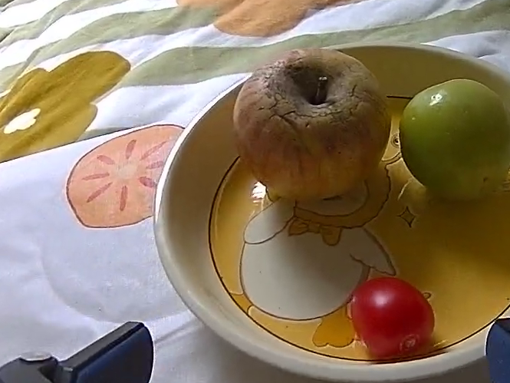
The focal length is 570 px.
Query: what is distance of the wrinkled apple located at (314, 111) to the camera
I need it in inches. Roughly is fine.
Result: about 9 in
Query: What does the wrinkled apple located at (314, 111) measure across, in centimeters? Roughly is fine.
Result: about 7 cm
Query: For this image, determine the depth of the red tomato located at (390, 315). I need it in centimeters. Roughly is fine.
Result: about 21 cm
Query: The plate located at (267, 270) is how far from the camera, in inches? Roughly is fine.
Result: about 10 in
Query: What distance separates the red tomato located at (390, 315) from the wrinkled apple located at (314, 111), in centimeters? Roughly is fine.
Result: about 9 cm
